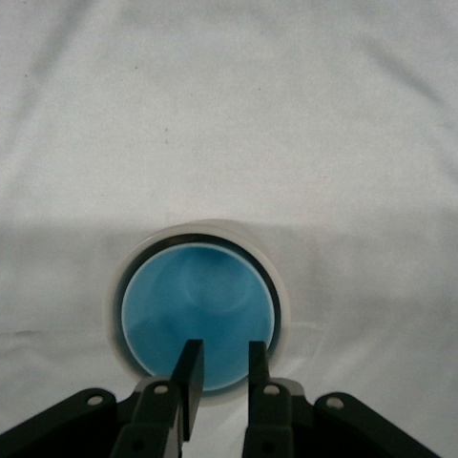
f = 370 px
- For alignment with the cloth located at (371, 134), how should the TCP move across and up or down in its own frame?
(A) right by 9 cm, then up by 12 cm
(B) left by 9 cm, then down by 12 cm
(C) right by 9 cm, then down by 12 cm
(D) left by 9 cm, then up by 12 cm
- (A)
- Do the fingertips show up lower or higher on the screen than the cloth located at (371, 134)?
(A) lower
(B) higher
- (A)
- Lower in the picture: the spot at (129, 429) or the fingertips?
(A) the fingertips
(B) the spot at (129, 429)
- (B)
